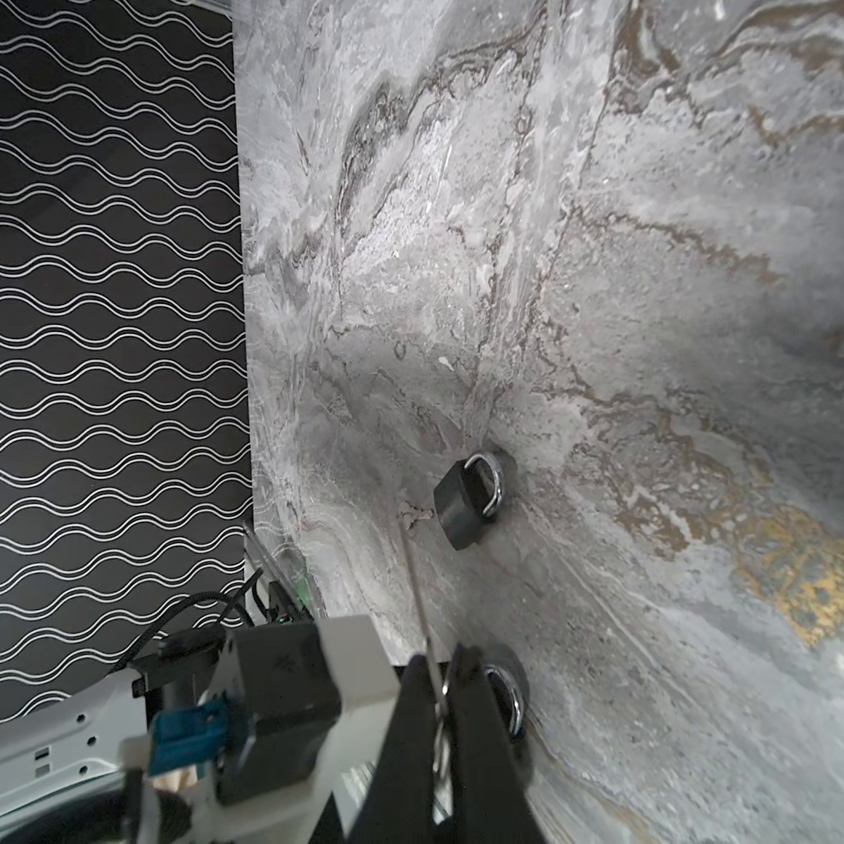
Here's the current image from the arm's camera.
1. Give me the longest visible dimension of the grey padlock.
~43 mm
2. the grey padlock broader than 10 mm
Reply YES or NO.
YES
